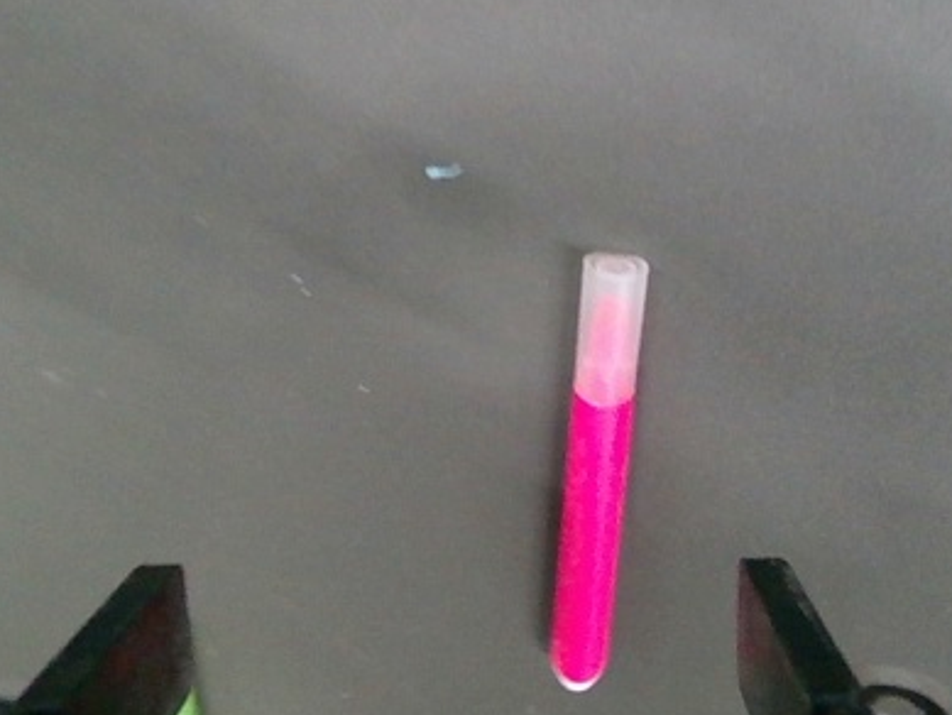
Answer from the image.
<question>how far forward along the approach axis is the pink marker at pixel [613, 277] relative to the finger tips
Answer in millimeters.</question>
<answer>~68 mm</answer>
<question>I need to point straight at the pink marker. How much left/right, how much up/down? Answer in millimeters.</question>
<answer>31 mm to the right, then 54 mm up</answer>
